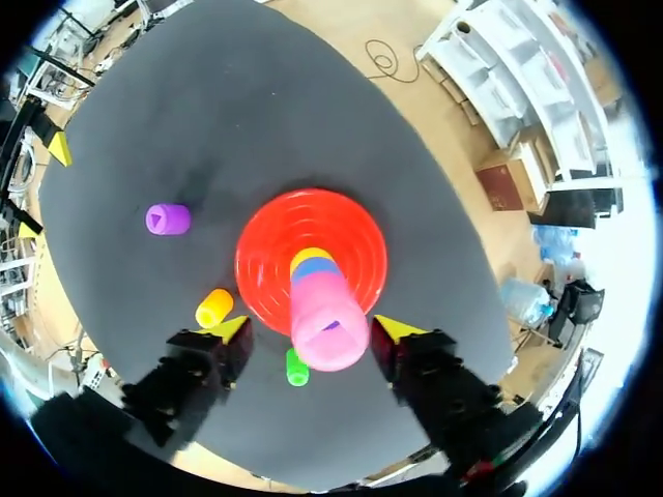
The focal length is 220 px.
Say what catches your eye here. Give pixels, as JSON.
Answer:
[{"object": "pink cylinder", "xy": [328, 322]}]

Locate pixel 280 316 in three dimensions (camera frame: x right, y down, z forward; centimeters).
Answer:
(-4.4, 8.4, 23.5)

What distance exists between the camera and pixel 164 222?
0.182m

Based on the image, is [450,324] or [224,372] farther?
[450,324]

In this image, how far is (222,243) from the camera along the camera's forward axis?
240mm

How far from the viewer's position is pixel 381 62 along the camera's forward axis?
3.020ft

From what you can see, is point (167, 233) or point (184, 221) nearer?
point (167, 233)

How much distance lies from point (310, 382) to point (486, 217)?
1.386 meters

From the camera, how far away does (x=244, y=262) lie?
224 millimetres

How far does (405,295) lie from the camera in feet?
0.877

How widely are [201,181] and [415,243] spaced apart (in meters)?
0.277

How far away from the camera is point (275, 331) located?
257mm

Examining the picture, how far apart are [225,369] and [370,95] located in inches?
12.21

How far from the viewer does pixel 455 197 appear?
0.260 m

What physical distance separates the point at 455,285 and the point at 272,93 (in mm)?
363

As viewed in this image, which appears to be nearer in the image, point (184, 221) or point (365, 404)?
point (184, 221)

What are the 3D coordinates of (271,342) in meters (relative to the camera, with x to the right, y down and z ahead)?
(-0.061, 0.130, 0.258)

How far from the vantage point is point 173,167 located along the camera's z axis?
223mm
